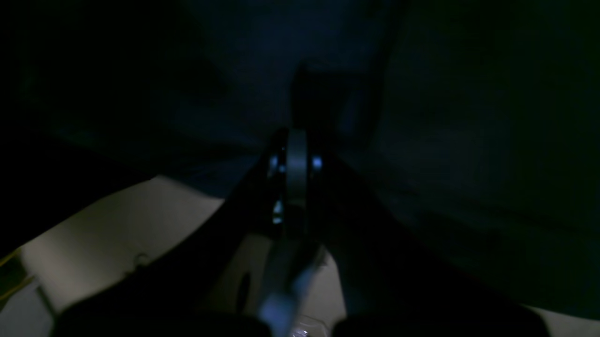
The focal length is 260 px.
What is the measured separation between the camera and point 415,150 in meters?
0.124

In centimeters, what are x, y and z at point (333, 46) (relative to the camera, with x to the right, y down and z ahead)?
(1.5, -5.4, 11.3)

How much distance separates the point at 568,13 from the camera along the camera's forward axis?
8.7 centimetres

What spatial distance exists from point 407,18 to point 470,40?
0.026 metres

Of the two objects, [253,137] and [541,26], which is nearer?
[541,26]

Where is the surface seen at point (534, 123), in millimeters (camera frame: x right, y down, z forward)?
(97, -19, 105)

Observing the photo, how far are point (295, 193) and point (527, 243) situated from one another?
0.125 meters

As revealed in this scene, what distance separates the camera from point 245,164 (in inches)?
6.17

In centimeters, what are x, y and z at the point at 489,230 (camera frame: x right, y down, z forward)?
(9.7, 3.1, 13.1)

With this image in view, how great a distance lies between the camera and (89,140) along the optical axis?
0.189 meters

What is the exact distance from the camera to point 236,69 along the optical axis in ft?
0.430

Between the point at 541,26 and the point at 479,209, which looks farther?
the point at 479,209

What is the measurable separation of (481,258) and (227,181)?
0.155 meters

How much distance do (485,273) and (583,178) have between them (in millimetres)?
67

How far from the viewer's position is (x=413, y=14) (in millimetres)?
101

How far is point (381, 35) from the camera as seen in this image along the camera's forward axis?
107 millimetres

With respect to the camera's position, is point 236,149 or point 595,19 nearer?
point 595,19

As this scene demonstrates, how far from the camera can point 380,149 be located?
128mm

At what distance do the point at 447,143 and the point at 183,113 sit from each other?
0.472ft

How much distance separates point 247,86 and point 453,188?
0.380ft

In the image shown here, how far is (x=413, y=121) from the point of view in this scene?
118mm
